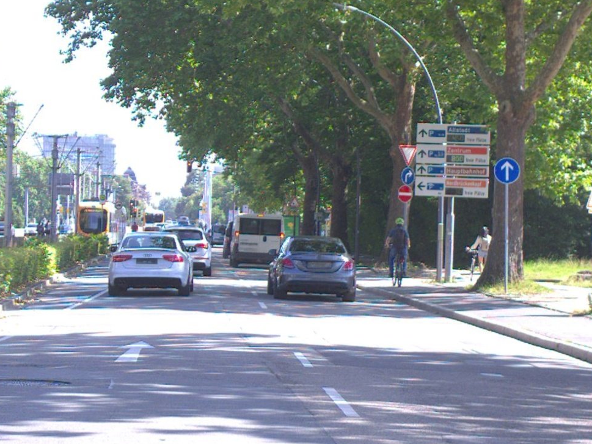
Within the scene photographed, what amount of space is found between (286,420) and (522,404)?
352cm

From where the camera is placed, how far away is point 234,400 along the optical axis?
17.0m

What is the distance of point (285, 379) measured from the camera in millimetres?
19373

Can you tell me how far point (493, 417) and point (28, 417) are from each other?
3991 millimetres

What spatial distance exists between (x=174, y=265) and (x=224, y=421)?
29.6 m

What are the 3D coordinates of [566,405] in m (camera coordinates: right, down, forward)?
(2.42, 1.63, 18.86)

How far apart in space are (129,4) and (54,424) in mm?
61612

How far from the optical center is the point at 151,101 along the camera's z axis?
78360mm

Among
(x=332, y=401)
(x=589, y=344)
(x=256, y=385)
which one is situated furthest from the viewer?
(x=589, y=344)

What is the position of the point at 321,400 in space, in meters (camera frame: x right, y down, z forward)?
(0.21, 1.49, 17.58)

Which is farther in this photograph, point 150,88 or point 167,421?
point 150,88

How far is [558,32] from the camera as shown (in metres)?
55.8

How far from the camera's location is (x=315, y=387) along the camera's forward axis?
18.7 m

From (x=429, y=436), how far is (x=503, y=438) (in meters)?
0.57

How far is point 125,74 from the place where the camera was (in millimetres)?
77844

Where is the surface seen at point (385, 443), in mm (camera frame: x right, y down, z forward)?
(609, 1501, 14336)

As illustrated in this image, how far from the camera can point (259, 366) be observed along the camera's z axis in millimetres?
21437

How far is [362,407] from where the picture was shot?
16.9 meters

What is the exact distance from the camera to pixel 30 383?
59.5 ft

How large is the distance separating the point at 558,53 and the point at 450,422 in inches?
1748

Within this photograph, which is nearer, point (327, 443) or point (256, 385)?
point (327, 443)

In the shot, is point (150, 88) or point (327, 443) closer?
point (327, 443)

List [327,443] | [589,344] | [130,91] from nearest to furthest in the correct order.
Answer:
[327,443] < [589,344] < [130,91]
